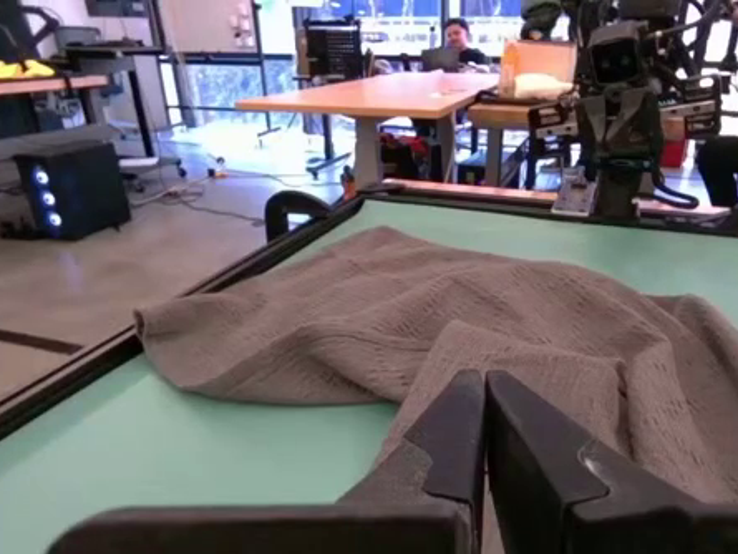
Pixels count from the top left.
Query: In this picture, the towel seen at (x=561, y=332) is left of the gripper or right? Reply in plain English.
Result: Relative to my fingers, the towel seen at (x=561, y=332) is on my right.
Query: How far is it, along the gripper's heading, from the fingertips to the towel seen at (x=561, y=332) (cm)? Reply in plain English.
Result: Measured along the approach axis, the fingertips are short of the towel seen at (x=561, y=332) by 27.6cm.
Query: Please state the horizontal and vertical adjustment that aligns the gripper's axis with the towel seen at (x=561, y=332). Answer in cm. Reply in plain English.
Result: In the gripper frame, pointing the fingers straight at the towel seen at (x=561, y=332) calls for a shift of 8.6cm to the right and 10.3cm down.
